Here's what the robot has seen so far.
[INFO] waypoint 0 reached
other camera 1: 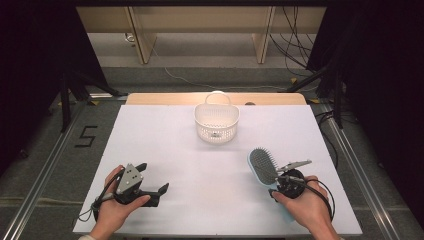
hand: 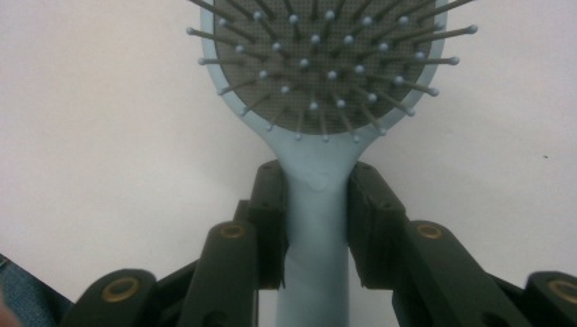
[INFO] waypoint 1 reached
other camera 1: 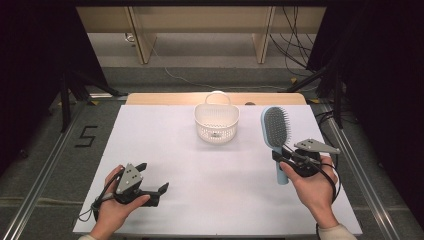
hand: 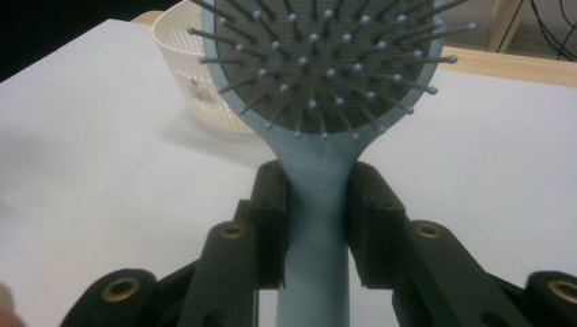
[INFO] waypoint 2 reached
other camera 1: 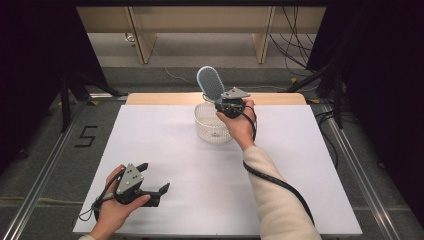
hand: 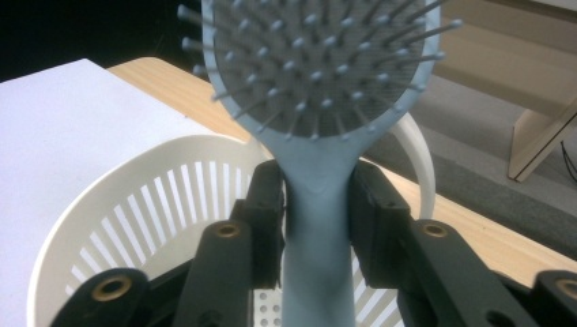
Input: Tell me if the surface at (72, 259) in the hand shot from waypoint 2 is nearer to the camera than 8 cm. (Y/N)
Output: N.
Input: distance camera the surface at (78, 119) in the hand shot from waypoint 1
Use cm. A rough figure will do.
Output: About 38 cm.
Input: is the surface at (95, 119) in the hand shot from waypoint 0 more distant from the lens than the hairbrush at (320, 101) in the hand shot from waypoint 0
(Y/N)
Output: Y.
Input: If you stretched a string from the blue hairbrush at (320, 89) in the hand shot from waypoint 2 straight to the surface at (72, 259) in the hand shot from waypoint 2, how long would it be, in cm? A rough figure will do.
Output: Around 12 cm.
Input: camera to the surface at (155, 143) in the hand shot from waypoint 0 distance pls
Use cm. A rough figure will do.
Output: I'd estimate 16 cm.
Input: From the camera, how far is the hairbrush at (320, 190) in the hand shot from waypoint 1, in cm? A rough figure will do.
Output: The camera is 9 cm from the hairbrush at (320, 190) in the hand shot from waypoint 1.
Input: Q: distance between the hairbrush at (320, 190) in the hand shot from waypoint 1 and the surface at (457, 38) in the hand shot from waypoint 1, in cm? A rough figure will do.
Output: Roughly 194 cm in a straight line.
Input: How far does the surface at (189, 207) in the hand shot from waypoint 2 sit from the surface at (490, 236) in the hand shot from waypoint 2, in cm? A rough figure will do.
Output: That's roughly 29 cm.
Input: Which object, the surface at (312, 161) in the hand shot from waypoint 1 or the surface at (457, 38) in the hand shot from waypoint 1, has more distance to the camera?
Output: the surface at (457, 38) in the hand shot from waypoint 1
